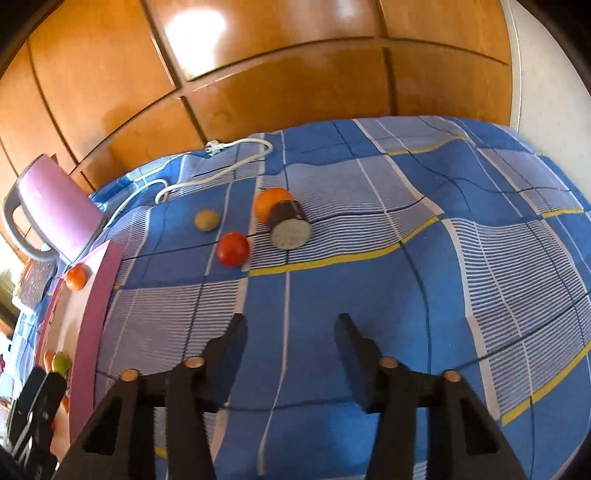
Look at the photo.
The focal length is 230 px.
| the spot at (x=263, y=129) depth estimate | 39.3 centimetres |
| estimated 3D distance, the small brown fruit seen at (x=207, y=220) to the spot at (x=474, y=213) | 27.1 centimetres |
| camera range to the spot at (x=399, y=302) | 13.5 centimetres |
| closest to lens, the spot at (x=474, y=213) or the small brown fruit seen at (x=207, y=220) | The spot at (x=474, y=213) |
